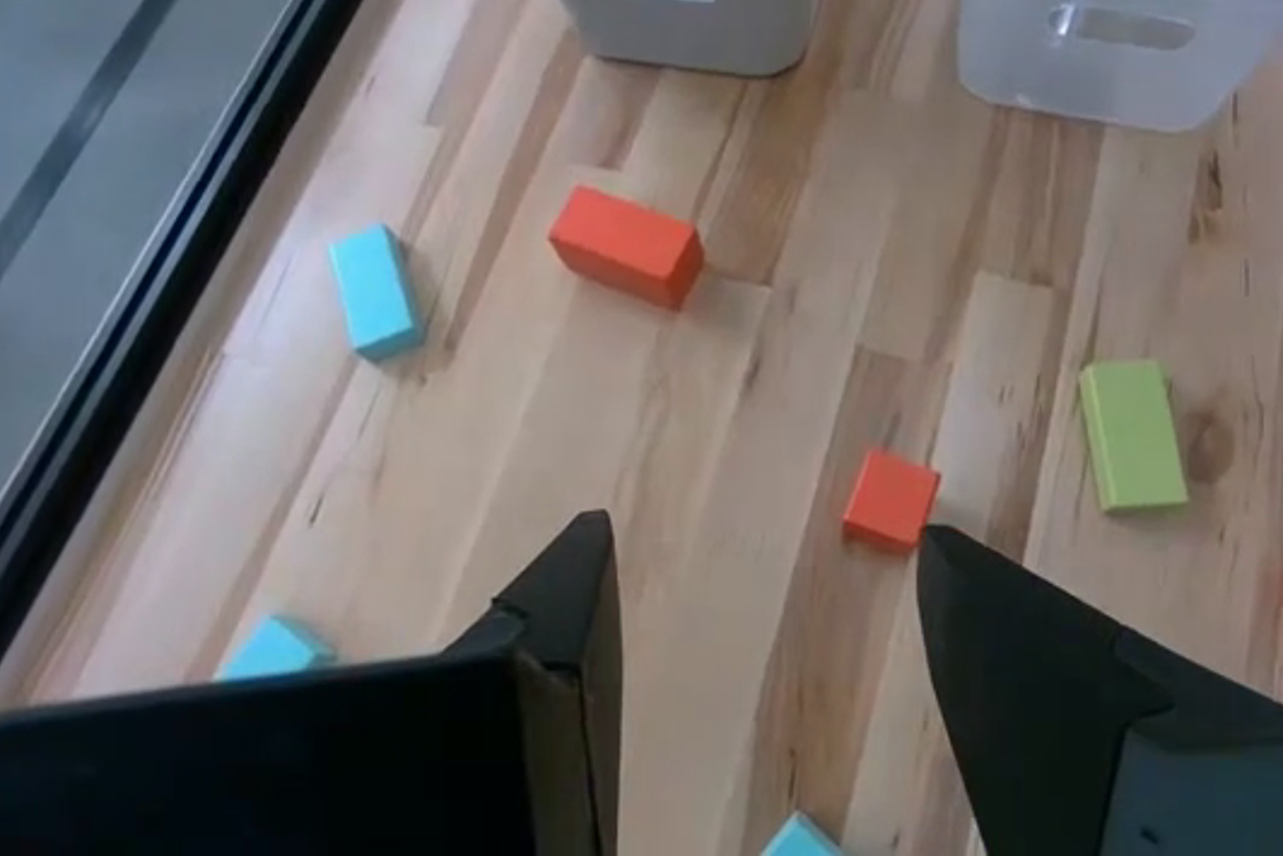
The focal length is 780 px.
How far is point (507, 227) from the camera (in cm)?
38.3
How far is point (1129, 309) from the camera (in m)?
0.34
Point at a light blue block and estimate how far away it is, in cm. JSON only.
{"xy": [384, 326], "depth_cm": 35.4}
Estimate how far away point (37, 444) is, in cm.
34.9
